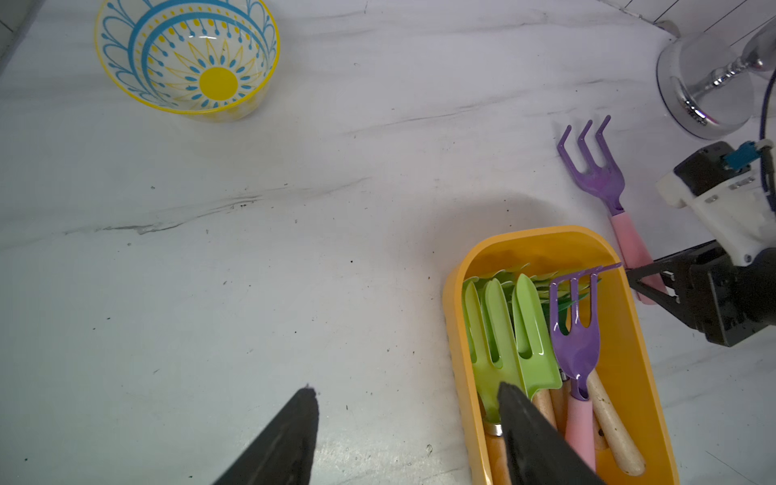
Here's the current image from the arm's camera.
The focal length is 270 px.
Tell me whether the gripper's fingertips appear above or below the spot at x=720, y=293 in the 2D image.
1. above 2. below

2

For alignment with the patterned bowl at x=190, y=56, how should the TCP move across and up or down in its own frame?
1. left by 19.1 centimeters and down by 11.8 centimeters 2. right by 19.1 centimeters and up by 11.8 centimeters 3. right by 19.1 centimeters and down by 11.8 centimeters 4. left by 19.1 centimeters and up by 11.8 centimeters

4

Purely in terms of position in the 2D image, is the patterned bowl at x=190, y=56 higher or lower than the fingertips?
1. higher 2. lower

1

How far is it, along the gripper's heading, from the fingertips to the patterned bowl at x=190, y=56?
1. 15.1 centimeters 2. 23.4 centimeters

2

